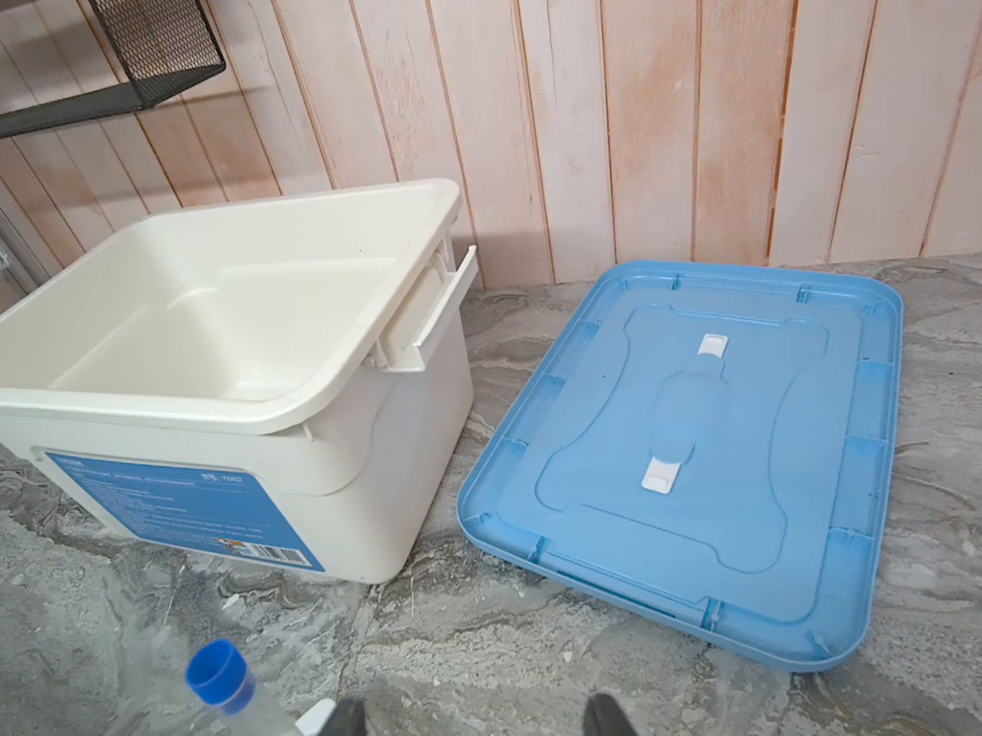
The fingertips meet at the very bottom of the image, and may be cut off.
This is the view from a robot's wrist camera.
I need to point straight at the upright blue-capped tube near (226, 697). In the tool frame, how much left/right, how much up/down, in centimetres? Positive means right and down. [-7.4, 6.8]
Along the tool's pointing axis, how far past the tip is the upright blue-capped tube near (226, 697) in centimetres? 5.8
